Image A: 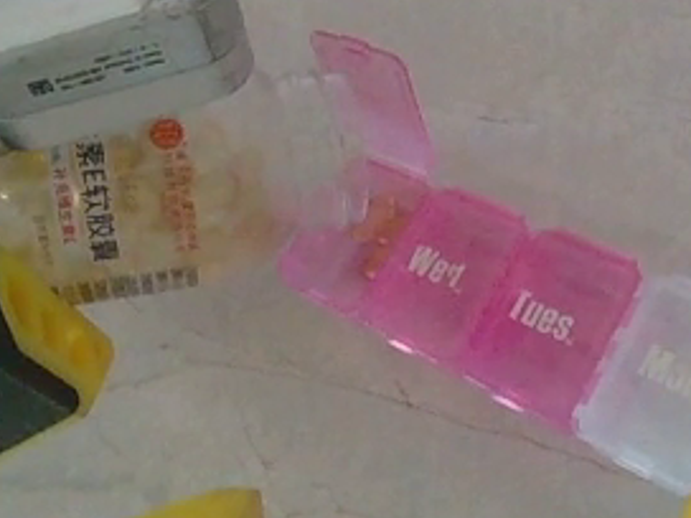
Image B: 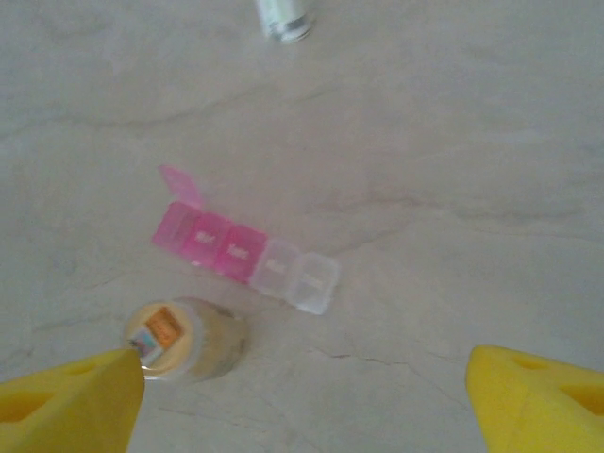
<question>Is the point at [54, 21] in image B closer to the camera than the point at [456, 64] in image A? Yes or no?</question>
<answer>No.</answer>
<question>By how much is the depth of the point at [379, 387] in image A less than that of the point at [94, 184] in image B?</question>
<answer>8.2 cm.</answer>
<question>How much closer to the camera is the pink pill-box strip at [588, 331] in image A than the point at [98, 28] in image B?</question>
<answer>18.0 cm.</answer>
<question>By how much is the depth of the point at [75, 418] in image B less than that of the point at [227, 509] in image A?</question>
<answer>2.7 cm.</answer>
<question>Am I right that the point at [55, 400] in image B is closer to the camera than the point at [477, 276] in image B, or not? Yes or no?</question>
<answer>Yes.</answer>
